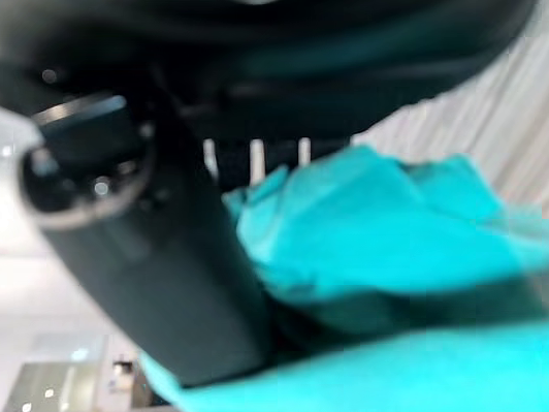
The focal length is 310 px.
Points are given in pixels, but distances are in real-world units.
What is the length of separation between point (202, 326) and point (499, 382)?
7.6cm

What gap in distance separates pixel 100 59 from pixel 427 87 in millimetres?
56

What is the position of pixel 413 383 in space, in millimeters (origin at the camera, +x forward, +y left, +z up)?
(79, -36, -46)

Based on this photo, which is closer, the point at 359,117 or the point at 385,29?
the point at 385,29

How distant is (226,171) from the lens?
0.398 ft

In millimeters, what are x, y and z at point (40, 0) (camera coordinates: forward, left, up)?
(42, 31, 27)

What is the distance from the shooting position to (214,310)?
0.228 feet

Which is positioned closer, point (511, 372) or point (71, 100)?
point (71, 100)

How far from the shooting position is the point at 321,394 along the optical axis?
0.260ft

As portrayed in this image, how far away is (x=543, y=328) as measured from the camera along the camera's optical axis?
0.259ft

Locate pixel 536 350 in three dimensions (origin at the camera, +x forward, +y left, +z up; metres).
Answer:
(0.077, -0.066, -0.037)

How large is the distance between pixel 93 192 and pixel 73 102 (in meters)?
0.015

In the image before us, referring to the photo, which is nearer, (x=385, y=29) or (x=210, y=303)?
(x=385, y=29)

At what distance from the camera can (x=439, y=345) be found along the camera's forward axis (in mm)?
81

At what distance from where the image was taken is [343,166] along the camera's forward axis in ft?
0.291

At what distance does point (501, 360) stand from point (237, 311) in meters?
0.068

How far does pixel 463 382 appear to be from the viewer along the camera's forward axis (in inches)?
3.08

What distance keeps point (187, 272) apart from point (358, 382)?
0.180ft

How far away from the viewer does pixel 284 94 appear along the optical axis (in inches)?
2.24

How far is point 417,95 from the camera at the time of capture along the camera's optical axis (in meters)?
0.061
